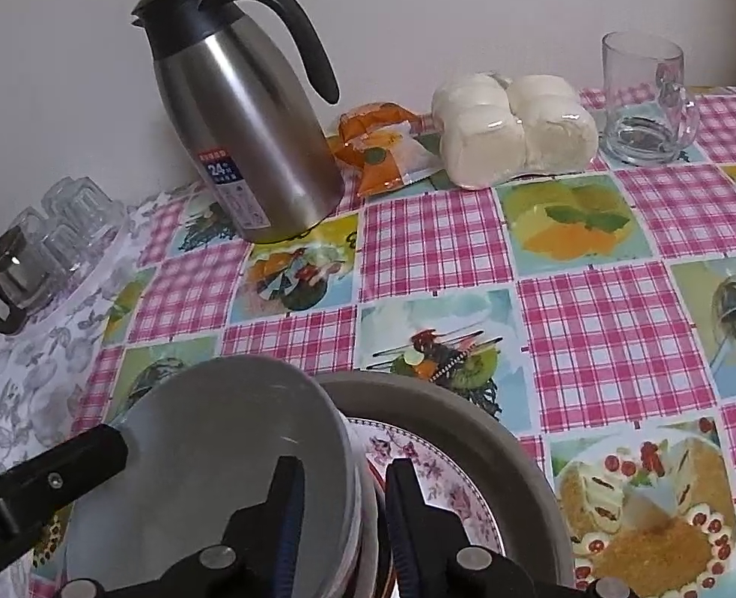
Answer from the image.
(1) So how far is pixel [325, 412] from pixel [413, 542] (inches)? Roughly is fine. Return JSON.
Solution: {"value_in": 2}
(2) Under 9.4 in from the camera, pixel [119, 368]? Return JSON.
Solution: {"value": false}
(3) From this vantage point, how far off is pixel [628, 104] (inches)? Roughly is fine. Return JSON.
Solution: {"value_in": 14}
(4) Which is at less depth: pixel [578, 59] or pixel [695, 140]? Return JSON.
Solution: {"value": "pixel [695, 140]"}
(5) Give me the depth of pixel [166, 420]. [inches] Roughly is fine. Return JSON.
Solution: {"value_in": 6}
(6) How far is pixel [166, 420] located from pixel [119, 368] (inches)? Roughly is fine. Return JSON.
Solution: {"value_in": 12}
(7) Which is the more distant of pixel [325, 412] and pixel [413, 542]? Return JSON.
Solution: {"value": "pixel [325, 412]"}
